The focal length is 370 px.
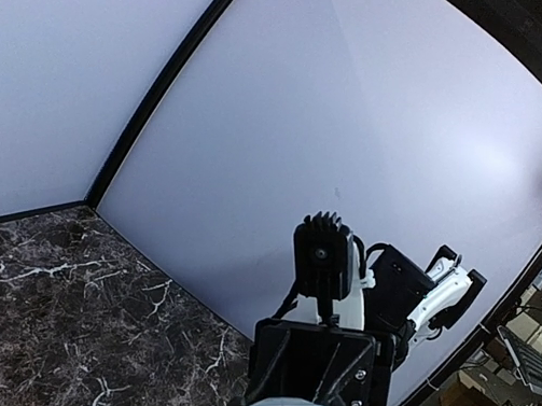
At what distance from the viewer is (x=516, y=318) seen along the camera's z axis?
779 millimetres

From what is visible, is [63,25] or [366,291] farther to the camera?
[63,25]

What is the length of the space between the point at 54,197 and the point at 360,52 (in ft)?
2.58

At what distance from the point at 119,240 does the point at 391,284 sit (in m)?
0.71

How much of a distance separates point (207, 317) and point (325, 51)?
0.67 meters

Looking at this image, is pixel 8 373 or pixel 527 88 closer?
pixel 8 373

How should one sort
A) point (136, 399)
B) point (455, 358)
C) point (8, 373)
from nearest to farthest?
point (8, 373), point (136, 399), point (455, 358)

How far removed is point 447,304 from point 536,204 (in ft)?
1.69

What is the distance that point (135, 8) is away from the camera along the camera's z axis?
606mm

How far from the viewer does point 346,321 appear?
0.828 ft

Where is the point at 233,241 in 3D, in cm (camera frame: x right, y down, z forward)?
(-9.1, 9.3, 88.7)

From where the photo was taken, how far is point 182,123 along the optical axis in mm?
880

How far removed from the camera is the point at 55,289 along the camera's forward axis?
0.55m

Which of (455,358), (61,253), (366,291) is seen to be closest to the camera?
(366,291)

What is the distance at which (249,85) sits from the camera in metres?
0.84

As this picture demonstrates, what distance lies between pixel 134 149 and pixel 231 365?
0.58 m

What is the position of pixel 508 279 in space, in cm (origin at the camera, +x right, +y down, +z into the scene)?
(58.9, 18.6, 77.5)

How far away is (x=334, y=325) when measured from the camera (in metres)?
0.25

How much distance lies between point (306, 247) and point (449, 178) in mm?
679

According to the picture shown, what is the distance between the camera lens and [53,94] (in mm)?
567

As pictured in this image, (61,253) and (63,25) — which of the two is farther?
(61,253)

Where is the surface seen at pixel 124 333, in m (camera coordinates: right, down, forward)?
(-0.256, 0.225, 0.581)

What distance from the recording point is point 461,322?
0.81 meters
